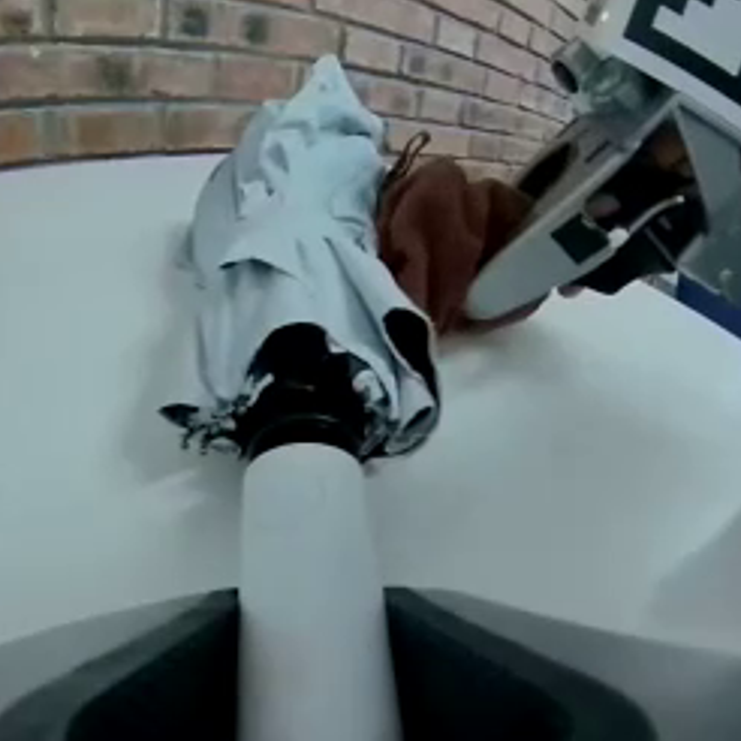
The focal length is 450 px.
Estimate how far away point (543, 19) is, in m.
0.739
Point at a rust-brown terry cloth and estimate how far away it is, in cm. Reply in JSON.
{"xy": [441, 221], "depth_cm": 19.9}
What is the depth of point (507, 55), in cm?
74.0
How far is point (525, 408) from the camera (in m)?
0.219
